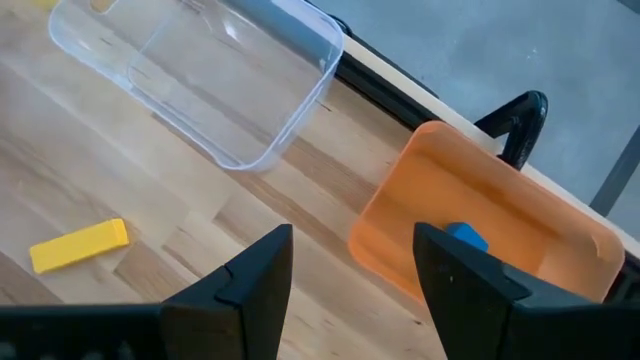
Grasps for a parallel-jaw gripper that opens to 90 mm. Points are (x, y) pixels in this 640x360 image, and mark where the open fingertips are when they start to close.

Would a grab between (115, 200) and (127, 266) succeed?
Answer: Yes

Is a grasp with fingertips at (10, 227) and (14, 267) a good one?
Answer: No

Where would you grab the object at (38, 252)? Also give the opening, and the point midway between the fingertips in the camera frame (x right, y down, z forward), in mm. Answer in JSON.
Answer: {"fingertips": [[79, 221], [92, 270]], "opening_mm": 48, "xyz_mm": [-221, 60, 296]}

